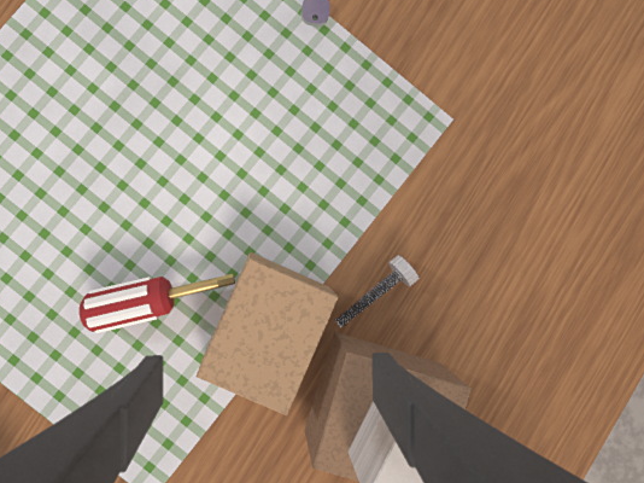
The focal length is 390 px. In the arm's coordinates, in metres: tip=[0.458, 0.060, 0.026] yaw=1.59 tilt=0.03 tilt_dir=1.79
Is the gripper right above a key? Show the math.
Key: pixel (316, 3)
Going straight down, the gripper lands at: (264, 317)
Offset right in the picture ~ 0.036 m
Offset up in the picture ~ 0.194 m
Picture right, in the arm's axes = (cos(yaw), sin(yaw)) = (cos(1.59), sin(1.59)) = (-0.019, 1.000)
Picture up, in the arm's axes = (-sin(yaw), cos(yaw)) = (-1.000, -0.019)
Move = offset right * picture right + offset up * picture up = 0.036 * (-0.019, 1.000) + 0.194 * (-1.000, -0.019) = (-0.195, 0.032) m
Target = tip + move = (0.458, 0.060) + (-0.195, 0.032) = (0.263, 0.092) m
Distance to move = sqrt((-0.195)**2 + 0.032**2) = 0.198 m
Lined up (within 0.02 m)? 0.198 >= 0.02, so no
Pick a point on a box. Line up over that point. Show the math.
Box: pixel (268, 333)
Going straight down, the gripper lands at: (264, 317)
Offset right in the picture ~ 0.002 m
Offset up in the picture ~ -0.009 m
Picture right, in the arm's axes = (cos(yaw), sin(yaw)) = (cos(1.59), sin(1.59)) = (-0.019, 1.000)
Picture up, in the arm's axes = (-sin(yaw), cos(yaw)) = (-1.000, -0.019)
Move = offset right * picture right + offset up * picture up = 0.002 * (-0.019, 1.000) + (-0.009) * (-1.000, -0.019) = (0.009, 0.002) m
Target = tip + move = (0.458, 0.060) + (0.009, 0.002) = (0.467, 0.062) m
Distance to move = sqrt(0.009**2 + 0.002**2) = 0.009 m
Lined up to begin with (within 0.02 m)? 0.009 < 0.02, so yes
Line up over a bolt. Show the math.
Bolt: pixel (376, 291)
Going straight down, the gripper lands at: (264, 317)
Offset right in the picture ~ 0.070 m
Offset up in the picture ~ 0.009 m
Picture right, in the arm's axes = (cos(yaw), sin(yaw)) = (cos(1.59), sin(1.59)) = (-0.019, 1.000)
Picture up, in the arm's axes = (-sin(yaw), cos(yaw)) = (-1.000, -0.019)
Move = offset right * picture right + offset up * picture up = 0.070 * (-0.019, 1.000) + 0.009 * (-1.000, -0.019) = (-0.010, 0.070) m
Target = tip + move = (0.458, 0.060) + (-0.010, 0.070) = (0.448, 0.130) m
Distance to move = sqrt((-0.010)**2 + 0.070**2) = 0.071 m
Lined up to begin with (within 0.02 m)? 0.071 >= 0.02, so no
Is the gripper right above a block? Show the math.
Block: pixel (381, 460)
Going straight down, the gripper lands at: (264, 317)
Offset right in the picture ~ 0.053 m
Offset up in the picture ~ -0.057 m
Picture right, in the arm's axes = (cos(yaw), sin(yaw)) = (cos(1.59), sin(1.59)) = (-0.019, 1.000)
Picture up, in the arm's axes = (-sin(yaw), cos(yaw)) = (-1.000, -0.019)
Move = offset right * picture right + offset up * picture up = 0.053 * (-0.019, 1.000) + (-0.057) * (-1.000, -0.019) = (0.056, 0.054) m
Target = tip + move = (0.458, 0.060) + (0.056, 0.054) = (0.514, 0.114) m
Distance to move = sqrt(0.056**2 + 0.054**2) = 0.078 m
Lined up (within 0.02 m)? 0.078 >= 0.02, so no
